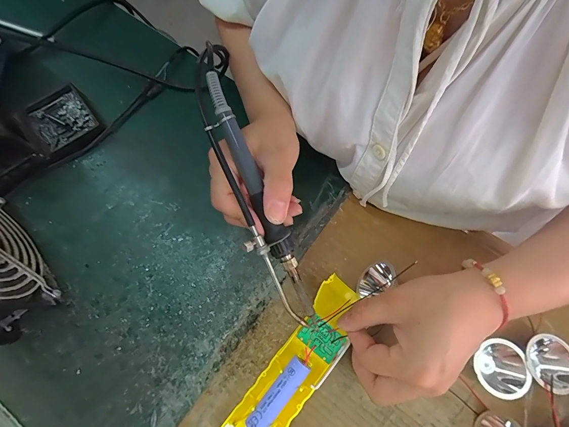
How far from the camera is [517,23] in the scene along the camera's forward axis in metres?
0.154

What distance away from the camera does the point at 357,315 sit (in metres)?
0.238

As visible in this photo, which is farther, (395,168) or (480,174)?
(395,168)

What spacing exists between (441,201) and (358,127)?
9.0 centimetres

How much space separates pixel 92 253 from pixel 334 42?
289 mm

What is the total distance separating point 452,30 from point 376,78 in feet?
0.163

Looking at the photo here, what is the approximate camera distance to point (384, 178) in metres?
0.250

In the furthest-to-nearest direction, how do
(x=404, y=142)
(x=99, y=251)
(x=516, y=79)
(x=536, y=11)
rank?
(x=99, y=251) > (x=404, y=142) > (x=516, y=79) > (x=536, y=11)

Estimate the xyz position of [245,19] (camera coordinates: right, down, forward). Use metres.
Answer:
(-0.038, -0.187, 0.294)

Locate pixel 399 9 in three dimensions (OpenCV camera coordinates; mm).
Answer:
(68, -121, 180)

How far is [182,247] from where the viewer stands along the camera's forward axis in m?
0.312

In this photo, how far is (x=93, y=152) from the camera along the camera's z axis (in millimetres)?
332

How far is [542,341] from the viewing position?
0.252 m

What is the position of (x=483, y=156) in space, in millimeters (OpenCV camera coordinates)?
(131, -38, 201)

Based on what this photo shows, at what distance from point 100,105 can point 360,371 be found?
391 millimetres

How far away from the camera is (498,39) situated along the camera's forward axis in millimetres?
161

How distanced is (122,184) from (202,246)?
111mm

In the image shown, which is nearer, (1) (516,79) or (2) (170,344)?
(1) (516,79)

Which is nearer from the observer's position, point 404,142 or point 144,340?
point 404,142

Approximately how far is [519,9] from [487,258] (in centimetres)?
20.3

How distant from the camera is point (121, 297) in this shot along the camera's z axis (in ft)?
0.962

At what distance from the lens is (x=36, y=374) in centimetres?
26.8

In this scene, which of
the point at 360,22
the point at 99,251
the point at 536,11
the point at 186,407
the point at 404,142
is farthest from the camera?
the point at 99,251
